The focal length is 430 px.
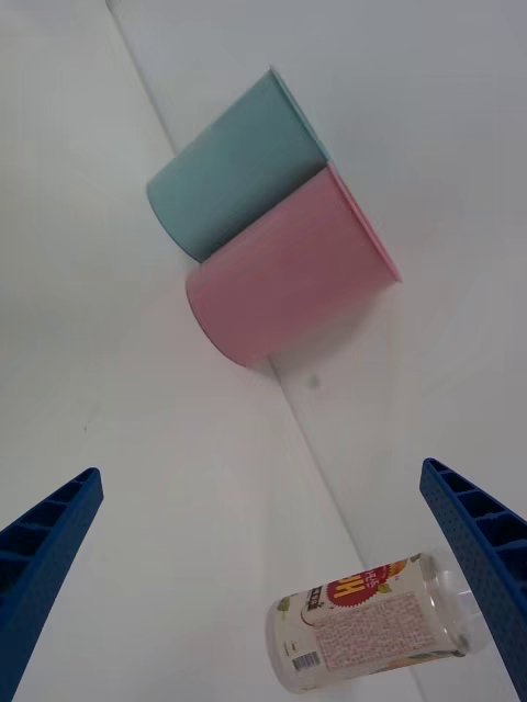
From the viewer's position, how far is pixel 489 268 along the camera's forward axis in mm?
534

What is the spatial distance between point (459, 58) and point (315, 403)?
0.500 meters

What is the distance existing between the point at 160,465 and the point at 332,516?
31.1 centimetres

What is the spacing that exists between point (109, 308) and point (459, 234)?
17.30 inches

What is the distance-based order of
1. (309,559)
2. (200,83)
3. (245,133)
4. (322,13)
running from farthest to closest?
(200,83) > (322,13) > (245,133) > (309,559)

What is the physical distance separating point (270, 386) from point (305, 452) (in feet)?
0.342

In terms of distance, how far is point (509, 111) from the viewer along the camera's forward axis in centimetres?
53.2

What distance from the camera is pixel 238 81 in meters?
0.721

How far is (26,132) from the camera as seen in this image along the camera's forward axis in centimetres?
42.2

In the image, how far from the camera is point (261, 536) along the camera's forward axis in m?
0.420

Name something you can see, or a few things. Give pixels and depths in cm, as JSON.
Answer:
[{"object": "bottle", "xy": [367, 633], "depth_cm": 31.5}]

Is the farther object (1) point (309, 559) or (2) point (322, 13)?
(2) point (322, 13)

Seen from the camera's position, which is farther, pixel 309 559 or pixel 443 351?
pixel 443 351

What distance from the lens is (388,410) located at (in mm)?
579

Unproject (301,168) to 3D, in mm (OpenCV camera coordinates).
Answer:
(51, -224, 518)

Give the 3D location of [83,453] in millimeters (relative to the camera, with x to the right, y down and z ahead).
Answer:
(-120, 68, 295)

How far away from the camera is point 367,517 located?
1.912 ft

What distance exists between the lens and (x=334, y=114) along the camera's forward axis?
63.8 centimetres
